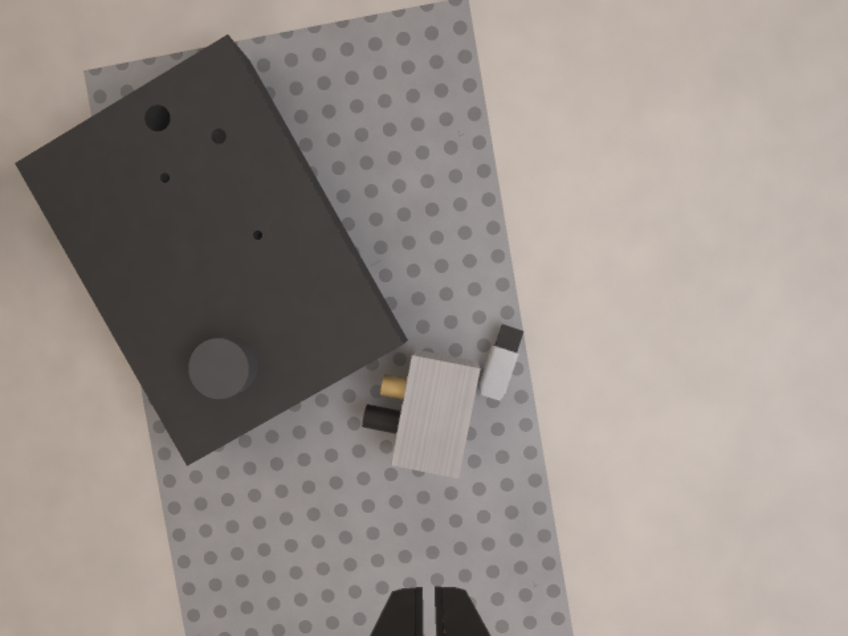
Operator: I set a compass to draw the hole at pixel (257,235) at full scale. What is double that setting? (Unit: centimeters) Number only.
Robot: 0.5
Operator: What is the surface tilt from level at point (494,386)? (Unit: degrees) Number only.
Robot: 3
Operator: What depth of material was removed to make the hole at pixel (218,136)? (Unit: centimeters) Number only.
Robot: 0.7
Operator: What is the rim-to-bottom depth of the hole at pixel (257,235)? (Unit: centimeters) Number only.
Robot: 0.8
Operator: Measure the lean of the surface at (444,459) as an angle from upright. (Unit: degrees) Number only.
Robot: 90
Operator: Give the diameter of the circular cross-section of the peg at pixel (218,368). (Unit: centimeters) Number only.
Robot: 3.3
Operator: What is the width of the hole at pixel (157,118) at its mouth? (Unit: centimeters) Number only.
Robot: 1.5
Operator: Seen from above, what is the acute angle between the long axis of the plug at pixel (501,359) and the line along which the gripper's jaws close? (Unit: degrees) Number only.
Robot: 71
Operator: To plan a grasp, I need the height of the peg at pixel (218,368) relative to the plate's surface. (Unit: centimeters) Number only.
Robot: 1.6
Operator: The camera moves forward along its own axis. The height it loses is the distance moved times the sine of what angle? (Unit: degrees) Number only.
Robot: 87
